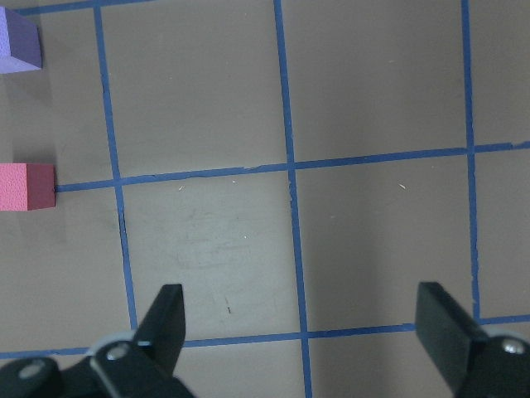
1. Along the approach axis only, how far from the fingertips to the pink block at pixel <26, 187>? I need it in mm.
312 millimetres.
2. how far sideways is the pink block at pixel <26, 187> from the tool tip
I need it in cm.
32.1 centimetres left.
